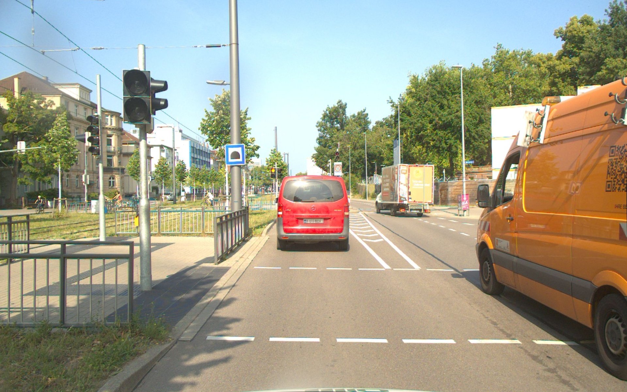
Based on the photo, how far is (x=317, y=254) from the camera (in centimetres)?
1271

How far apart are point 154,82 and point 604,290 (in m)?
6.54

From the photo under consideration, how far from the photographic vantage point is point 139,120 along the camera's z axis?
300 inches

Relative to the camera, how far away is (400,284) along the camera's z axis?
28.7 feet

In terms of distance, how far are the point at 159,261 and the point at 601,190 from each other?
8961 millimetres

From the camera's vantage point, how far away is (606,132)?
4935 millimetres

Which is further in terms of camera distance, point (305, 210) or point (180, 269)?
point (305, 210)

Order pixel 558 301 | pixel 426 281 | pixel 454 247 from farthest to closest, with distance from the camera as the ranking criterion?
pixel 454 247
pixel 426 281
pixel 558 301

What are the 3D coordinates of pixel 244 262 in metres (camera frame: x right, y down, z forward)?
(-1.57, 1.40, 11.11)

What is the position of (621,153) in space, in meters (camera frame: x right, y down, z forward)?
(2.68, -0.33, 4.66)

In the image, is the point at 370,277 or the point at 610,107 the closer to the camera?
the point at 610,107

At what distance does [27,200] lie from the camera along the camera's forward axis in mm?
68308

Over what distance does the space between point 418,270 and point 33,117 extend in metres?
70.5

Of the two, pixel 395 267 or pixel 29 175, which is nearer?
pixel 395 267

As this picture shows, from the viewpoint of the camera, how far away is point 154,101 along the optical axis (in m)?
8.02

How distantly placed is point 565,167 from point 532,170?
86 centimetres

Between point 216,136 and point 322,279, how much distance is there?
17737mm

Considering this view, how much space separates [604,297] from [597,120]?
1.62 meters

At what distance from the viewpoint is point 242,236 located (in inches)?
605

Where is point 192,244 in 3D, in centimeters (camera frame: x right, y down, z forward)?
(-354, 139, 1484)

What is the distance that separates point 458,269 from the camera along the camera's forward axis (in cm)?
1043

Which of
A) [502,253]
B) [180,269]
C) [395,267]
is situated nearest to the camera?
[502,253]

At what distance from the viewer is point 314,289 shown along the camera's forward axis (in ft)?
27.5
